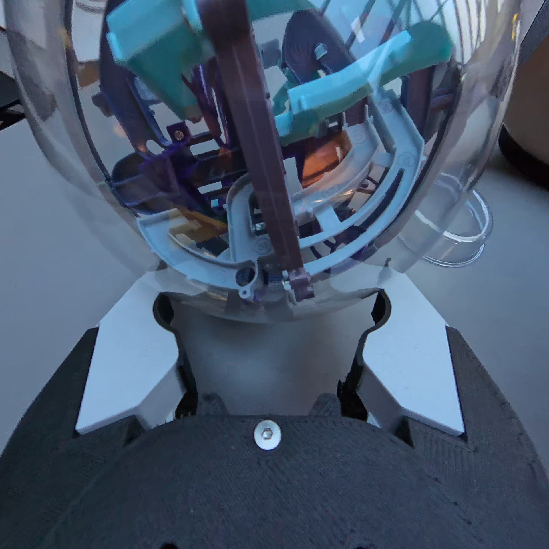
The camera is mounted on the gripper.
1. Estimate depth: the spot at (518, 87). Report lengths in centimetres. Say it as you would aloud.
Twenty-three centimetres
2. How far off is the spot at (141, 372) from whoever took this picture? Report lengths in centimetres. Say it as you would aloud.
Seven centimetres
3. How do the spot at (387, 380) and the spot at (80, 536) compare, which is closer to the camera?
The spot at (80, 536)
